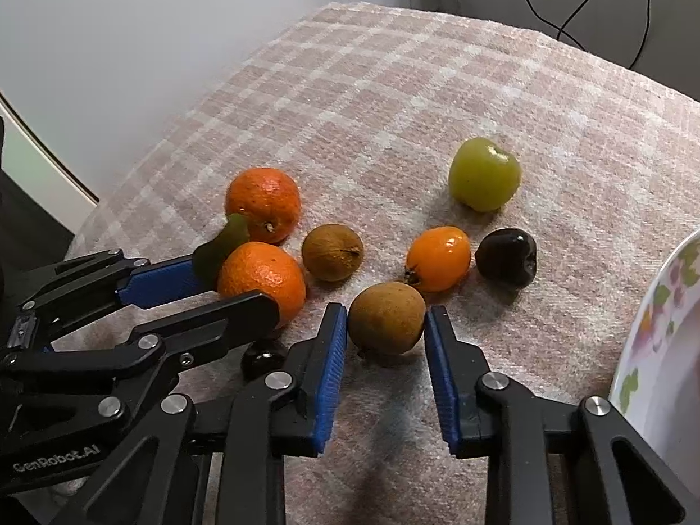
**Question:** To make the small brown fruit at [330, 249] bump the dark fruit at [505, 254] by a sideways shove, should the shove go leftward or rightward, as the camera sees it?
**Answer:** rightward

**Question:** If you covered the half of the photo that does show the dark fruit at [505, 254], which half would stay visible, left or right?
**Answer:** left

